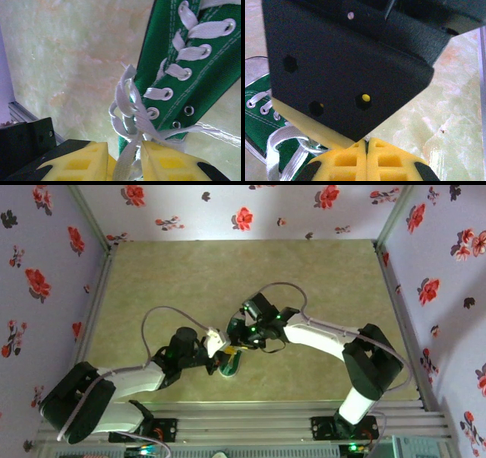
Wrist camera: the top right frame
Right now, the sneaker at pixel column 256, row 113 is 0.129 meters from the gripper tips.
